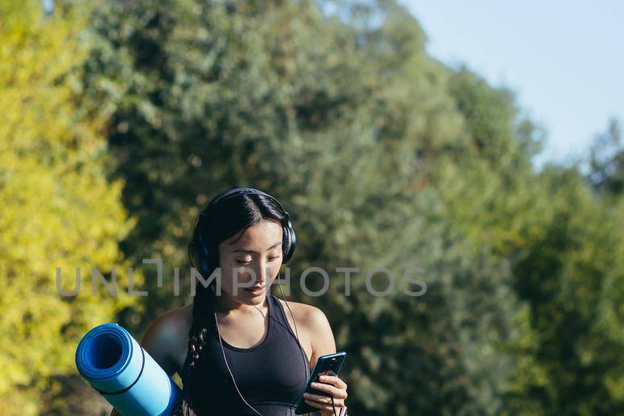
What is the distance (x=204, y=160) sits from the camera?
17040 mm

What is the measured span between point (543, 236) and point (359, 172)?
11461mm

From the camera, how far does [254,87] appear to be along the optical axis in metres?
17.0

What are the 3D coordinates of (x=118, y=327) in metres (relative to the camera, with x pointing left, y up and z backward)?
(0.57, -0.35, -2.88)

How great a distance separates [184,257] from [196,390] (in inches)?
506

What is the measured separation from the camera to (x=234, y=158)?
55.2 feet

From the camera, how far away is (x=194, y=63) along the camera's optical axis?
66.6ft

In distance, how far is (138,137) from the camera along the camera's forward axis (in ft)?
62.5

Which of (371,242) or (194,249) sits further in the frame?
(371,242)

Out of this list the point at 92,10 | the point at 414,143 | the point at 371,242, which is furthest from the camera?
the point at 414,143

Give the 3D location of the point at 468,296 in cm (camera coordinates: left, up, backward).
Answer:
(-281, -161, -1817)

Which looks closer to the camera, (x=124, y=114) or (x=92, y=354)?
(x=92, y=354)

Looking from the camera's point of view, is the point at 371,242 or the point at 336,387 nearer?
the point at 336,387

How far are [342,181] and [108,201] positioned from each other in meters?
4.81

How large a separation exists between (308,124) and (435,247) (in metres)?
3.26

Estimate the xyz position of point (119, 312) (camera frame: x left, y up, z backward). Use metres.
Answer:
(3.00, -1.63, -15.28)

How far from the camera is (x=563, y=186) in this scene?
29851mm

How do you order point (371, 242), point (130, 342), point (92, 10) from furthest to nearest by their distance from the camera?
point (92, 10)
point (371, 242)
point (130, 342)

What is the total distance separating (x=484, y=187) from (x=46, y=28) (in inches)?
767

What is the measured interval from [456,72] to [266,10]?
20.1 meters

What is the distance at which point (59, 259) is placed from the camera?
12.4 m

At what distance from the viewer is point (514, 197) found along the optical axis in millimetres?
30184

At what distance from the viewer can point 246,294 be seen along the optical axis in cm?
318
